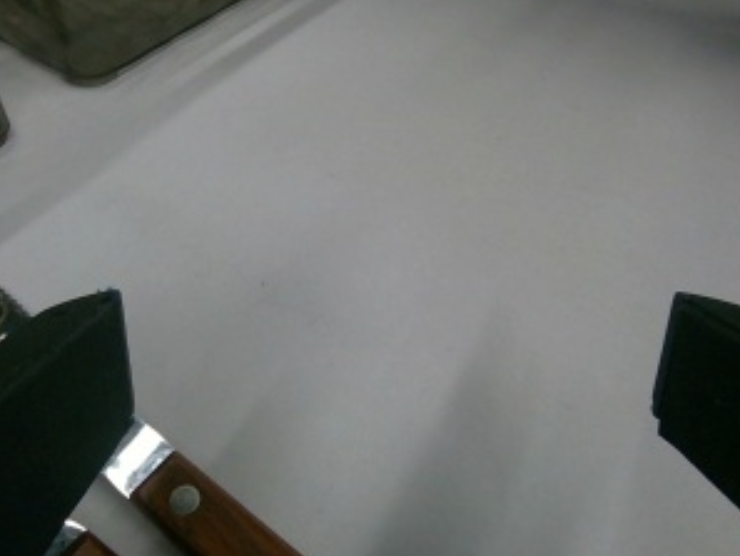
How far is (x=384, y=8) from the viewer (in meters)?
0.262

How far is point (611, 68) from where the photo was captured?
267 millimetres

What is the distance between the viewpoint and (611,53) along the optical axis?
0.277m

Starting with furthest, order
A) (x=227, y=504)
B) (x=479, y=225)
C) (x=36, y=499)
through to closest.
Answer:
(x=479, y=225), (x=227, y=504), (x=36, y=499)

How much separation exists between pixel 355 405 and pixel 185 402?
41 millimetres

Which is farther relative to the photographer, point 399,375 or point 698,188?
point 698,188

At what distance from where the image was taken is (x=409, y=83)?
8.93 inches

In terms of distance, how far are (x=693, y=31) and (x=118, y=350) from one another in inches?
13.87

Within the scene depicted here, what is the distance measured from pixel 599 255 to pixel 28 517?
17.5cm

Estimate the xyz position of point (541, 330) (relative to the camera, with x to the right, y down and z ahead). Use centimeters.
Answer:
(5.1, 1.5, 16.3)

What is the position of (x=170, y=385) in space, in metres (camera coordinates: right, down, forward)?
(-0.049, 0.026, 0.130)

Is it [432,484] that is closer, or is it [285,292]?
[432,484]

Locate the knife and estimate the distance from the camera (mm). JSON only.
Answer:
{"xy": [190, 504], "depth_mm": 108}

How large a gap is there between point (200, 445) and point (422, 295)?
75 mm

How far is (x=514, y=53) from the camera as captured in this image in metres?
0.258

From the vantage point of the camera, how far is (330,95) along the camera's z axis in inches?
8.35

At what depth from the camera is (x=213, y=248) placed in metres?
0.157

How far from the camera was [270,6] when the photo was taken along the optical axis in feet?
0.802
